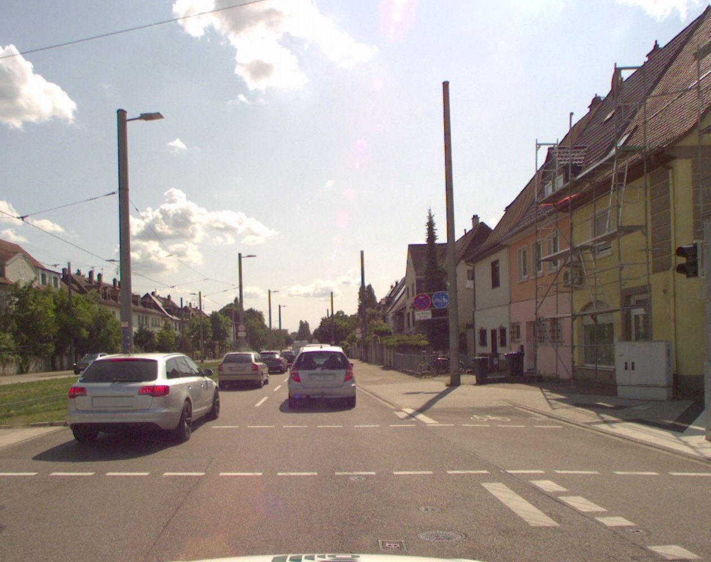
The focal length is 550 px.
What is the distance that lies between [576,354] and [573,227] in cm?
445

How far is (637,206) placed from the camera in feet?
54.5

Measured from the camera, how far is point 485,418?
1168cm

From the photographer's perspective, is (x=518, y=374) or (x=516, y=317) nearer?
(x=518, y=374)

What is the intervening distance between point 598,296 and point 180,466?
612 inches

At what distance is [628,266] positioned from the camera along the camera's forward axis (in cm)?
1694

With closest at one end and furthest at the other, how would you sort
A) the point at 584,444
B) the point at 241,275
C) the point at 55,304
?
the point at 584,444 < the point at 241,275 < the point at 55,304

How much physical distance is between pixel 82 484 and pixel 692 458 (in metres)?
8.12

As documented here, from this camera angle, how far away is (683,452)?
27.1ft

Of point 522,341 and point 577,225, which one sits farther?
point 522,341

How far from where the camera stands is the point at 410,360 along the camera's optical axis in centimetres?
2924

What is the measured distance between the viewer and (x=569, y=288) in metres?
20.7

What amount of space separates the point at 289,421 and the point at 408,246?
4510cm

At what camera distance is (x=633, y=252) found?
16724mm

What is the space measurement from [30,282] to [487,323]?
41303 mm

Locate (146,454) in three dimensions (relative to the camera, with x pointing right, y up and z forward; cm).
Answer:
(-308, -251, 753)

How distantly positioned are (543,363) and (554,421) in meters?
12.0

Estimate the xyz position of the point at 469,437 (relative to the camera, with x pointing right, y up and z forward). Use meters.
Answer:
(1.85, -2.57, 8.95)

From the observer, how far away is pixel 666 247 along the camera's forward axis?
48.9 ft

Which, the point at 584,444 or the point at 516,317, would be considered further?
the point at 516,317

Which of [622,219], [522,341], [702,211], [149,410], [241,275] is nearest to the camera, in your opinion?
[149,410]

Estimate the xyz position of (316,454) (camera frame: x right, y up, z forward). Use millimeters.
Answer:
(-585, -2515, 7744)

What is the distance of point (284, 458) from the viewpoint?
735cm
